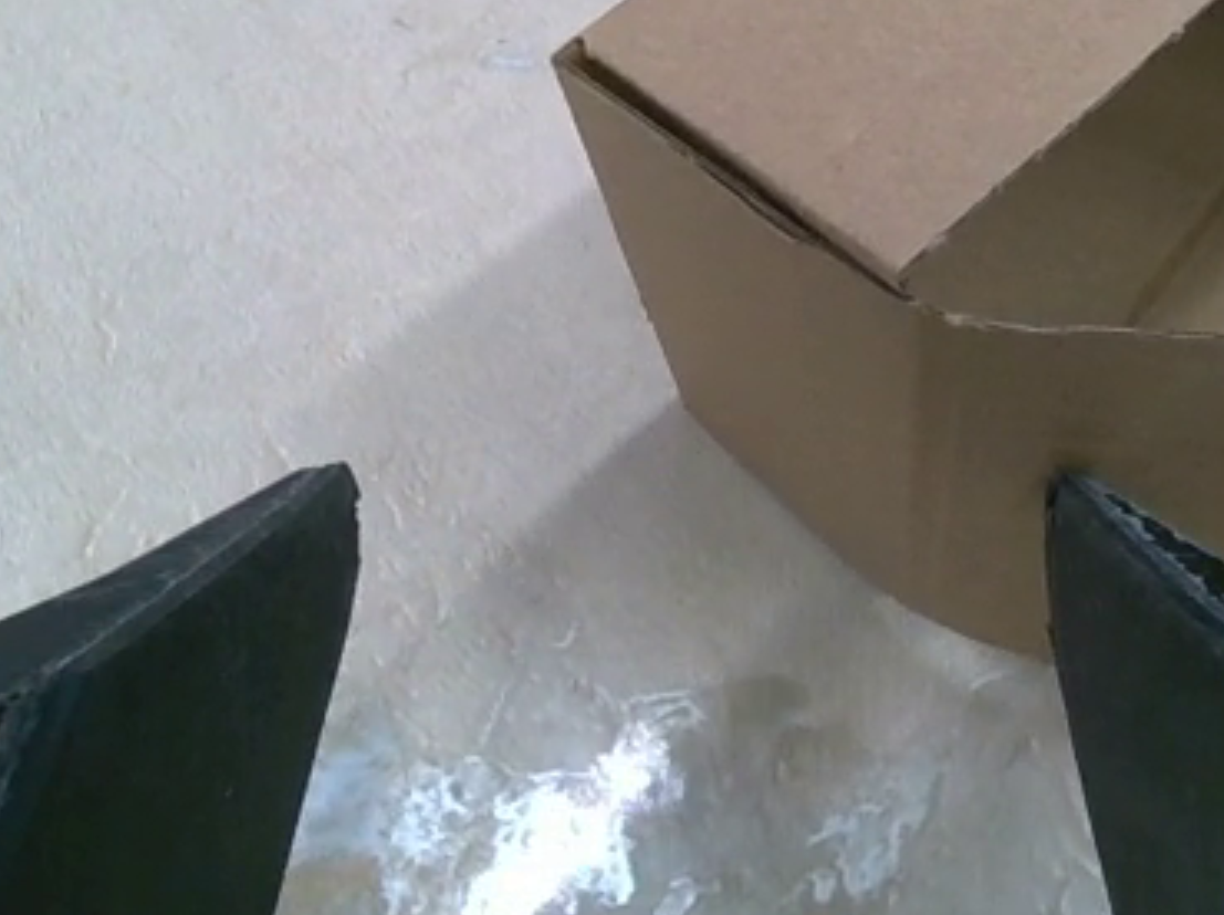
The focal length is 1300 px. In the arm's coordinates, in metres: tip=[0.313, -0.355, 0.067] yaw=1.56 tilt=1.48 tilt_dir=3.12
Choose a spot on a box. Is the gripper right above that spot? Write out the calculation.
Box: at (1219, 217)
Going straight down, the gripper lands at: (676, 670)
Error right in the image ≈ 0.101 m
Error up in the image ≈ 0.092 m
Image right, in the arm's axes = (cos(yaw), sin(yaw)) = (cos(1.56), sin(1.56)) = (0.011, 1.000)
Image up, in the arm's axes = (-sin(yaw), cos(yaw)) = (-1.000, 0.011)
Move = error right · image right + error up · image up = 0.101 · (0.011, 1.000) + 0.092 · (-1.000, 0.011) = (-0.091, 0.102) m
Goal = tip + move = (0.313, -0.355) + (-0.091, 0.102) = (0.222, -0.253) m
Distance to move = √((-0.091)² + 0.102²) = 0.137 m
Lined up (within 0.02 m)? 0.137 ≥ 0.02, so no
